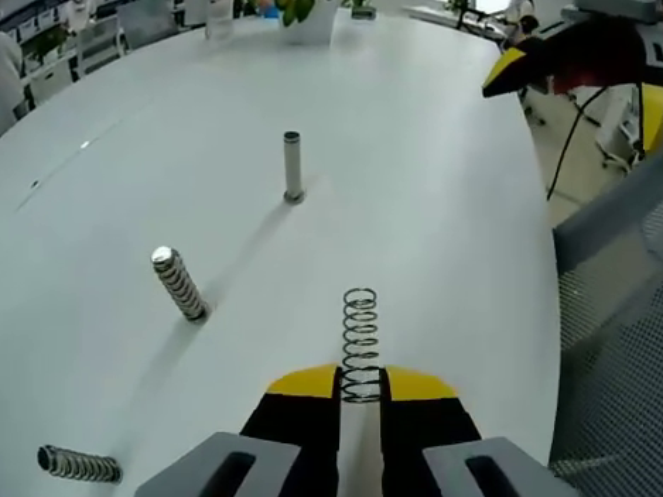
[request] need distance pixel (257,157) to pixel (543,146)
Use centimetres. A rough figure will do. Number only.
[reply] 269
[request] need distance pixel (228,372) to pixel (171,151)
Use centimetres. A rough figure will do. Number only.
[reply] 24
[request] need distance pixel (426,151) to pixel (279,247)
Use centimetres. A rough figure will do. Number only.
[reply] 19
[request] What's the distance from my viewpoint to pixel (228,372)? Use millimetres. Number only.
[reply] 148
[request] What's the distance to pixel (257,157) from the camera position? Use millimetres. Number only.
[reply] 273
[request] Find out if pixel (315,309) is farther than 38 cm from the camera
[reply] no
